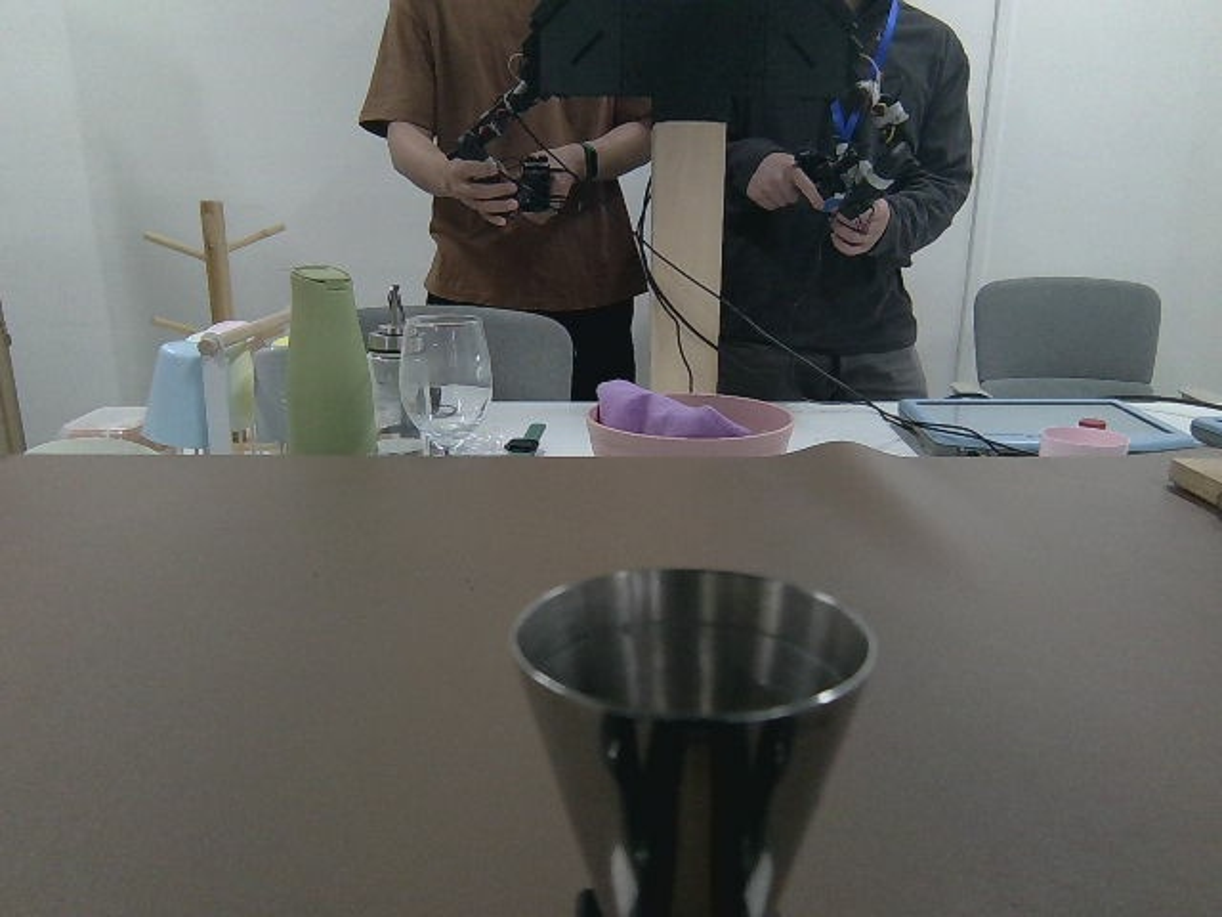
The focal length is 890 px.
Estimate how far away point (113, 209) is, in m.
2.380
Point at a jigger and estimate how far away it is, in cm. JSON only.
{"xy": [684, 778], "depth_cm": 15.2}
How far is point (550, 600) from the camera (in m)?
0.206
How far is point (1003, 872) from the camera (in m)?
0.252
